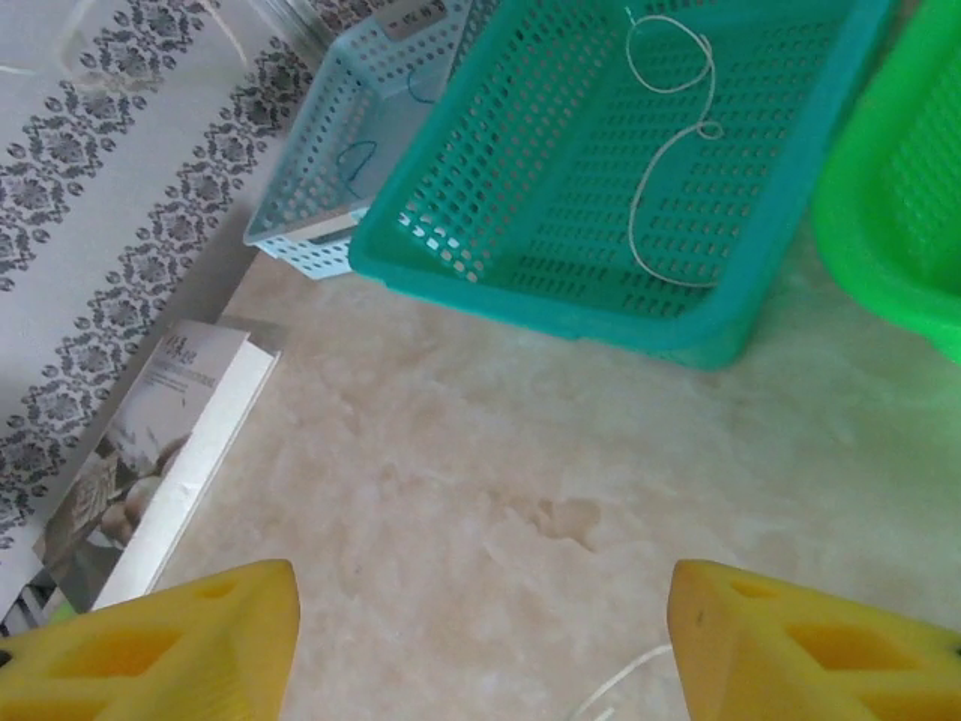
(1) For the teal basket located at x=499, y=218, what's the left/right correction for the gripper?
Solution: right by 1.5 cm
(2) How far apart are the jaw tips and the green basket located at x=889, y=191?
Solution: 24.8 cm
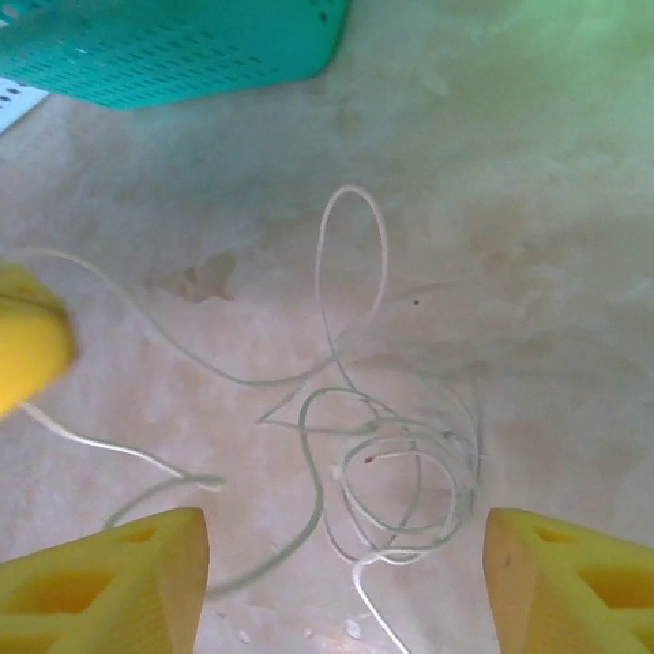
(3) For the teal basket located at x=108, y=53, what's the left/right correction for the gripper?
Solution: left by 11.0 cm
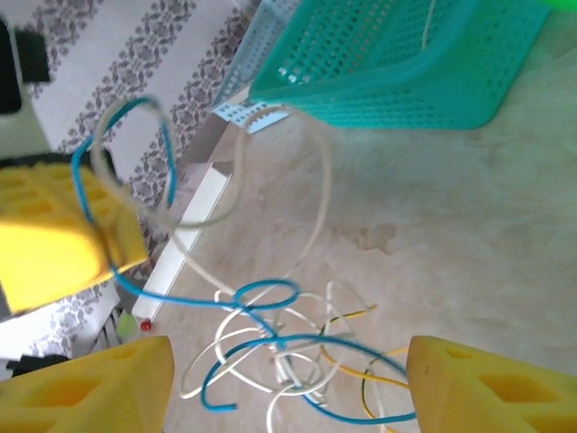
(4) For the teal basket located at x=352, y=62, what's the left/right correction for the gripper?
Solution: right by 7.8 cm
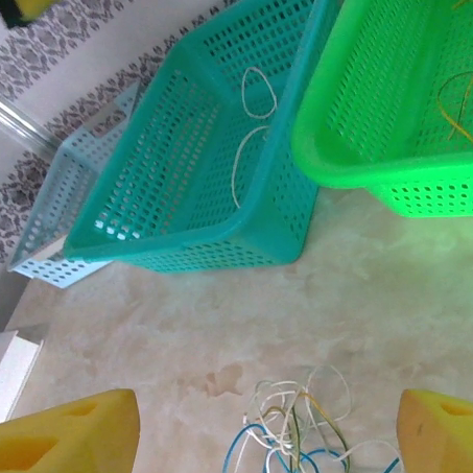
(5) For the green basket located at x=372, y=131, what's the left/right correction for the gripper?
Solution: right by 8.7 cm
